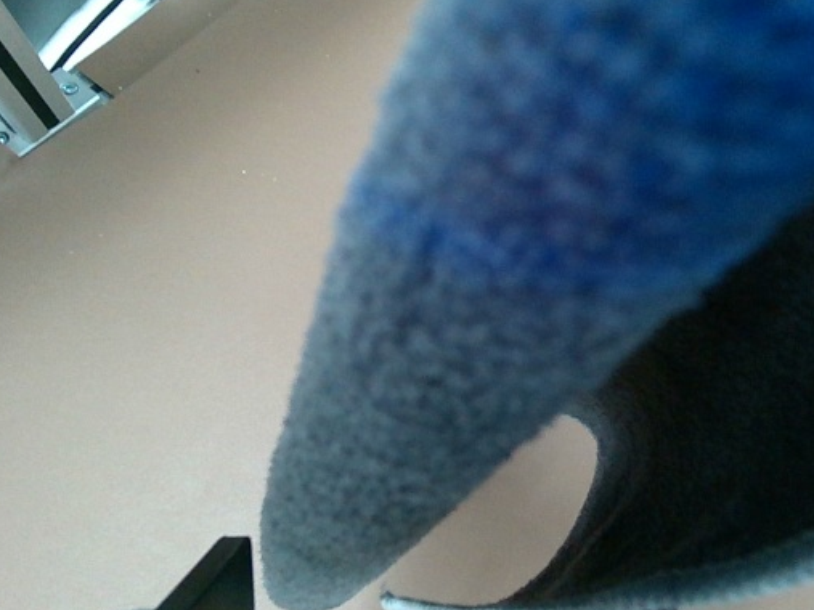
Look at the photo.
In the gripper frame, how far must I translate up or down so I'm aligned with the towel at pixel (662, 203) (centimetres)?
Up: 8.3 cm
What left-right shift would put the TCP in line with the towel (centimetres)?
Right: 3.2 cm
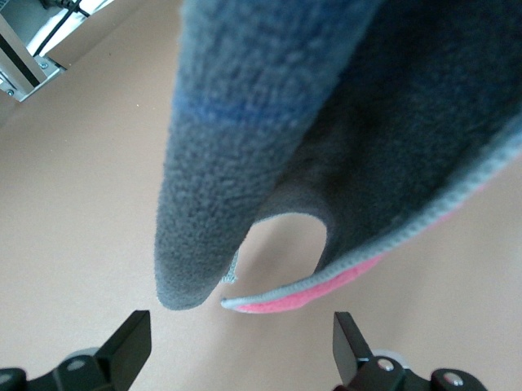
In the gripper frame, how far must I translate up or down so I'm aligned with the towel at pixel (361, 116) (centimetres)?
Up: 9.8 cm
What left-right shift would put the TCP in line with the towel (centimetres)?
Right: 4.9 cm
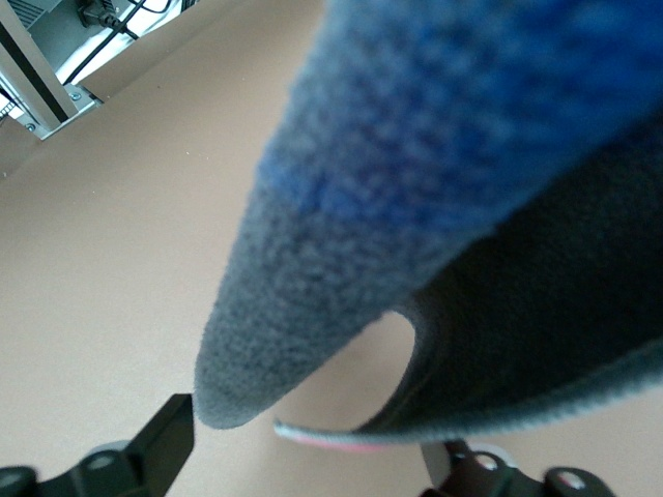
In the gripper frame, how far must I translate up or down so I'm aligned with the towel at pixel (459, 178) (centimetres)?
Up: 8.3 cm
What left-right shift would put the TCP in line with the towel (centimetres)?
Right: 3.2 cm
